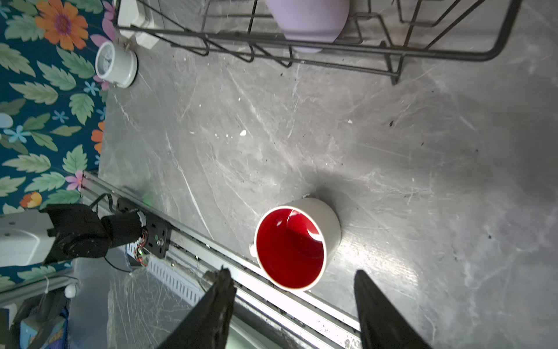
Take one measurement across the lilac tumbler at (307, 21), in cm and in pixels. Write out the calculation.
Real span ≈ 8.2 cm
Edge pixels: (275, 21), (345, 21)
Span in pixels = 345 - 275 = 70 px
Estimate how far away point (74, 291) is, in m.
0.57
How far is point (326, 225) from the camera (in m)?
0.22
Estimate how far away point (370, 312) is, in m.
0.07
